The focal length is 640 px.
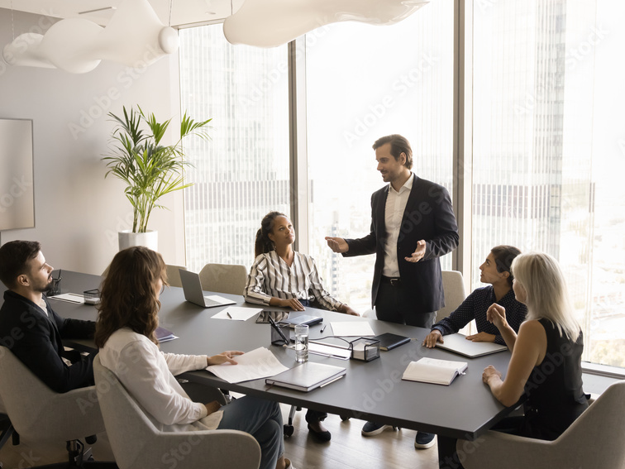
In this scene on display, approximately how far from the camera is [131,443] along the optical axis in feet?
7.64

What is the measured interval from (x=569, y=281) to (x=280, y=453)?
295 centimetres

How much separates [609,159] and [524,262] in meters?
2.60

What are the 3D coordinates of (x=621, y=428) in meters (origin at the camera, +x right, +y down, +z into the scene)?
(1.05, 0.66, 2.13)

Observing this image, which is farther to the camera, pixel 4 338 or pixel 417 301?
pixel 417 301

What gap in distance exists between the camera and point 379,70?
566 centimetres

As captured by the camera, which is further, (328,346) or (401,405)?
(328,346)

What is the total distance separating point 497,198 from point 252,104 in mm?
2876

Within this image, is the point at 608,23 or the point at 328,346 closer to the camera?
the point at 328,346

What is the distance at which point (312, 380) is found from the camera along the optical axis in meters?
2.54

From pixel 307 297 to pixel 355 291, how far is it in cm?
202

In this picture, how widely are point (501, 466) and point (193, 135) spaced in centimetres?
561

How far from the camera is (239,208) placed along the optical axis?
22.9 ft

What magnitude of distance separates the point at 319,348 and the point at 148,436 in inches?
38.1

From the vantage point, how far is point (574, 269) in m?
4.82

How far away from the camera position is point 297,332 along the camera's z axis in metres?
2.88

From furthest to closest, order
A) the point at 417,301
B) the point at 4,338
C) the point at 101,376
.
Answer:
the point at 417,301, the point at 4,338, the point at 101,376

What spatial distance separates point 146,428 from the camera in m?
2.30

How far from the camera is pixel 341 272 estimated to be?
6.13 meters

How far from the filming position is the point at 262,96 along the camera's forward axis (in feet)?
21.7

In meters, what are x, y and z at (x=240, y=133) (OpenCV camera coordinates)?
(-0.77, -1.08, 6.83)

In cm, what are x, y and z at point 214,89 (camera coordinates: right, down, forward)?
(-107, -158, 698)

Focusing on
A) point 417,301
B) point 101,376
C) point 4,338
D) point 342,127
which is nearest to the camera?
point 101,376
